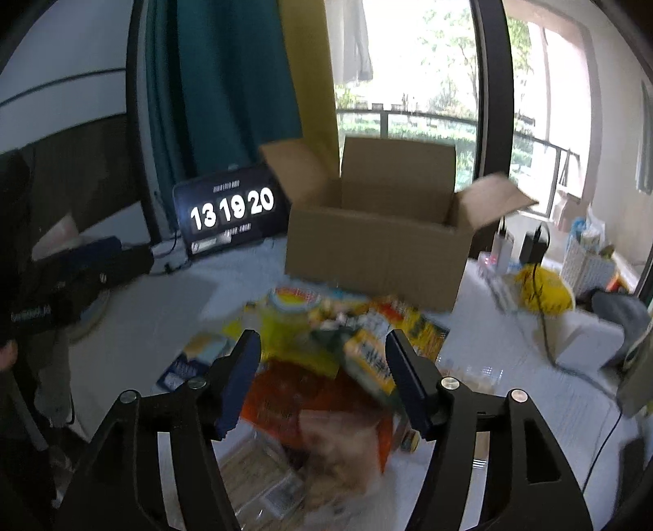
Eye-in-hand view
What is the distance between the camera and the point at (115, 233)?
45.7 centimetres.
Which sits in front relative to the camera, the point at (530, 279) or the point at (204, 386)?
The point at (204, 386).
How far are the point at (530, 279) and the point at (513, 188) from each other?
15.1 centimetres.
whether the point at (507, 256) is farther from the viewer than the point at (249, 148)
Nope.
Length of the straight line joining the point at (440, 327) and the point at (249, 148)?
52.9 centimetres.
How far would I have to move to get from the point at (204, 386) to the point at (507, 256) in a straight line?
48.8 centimetres.
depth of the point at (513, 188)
31.5 centimetres.
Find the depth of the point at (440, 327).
29.1 centimetres.
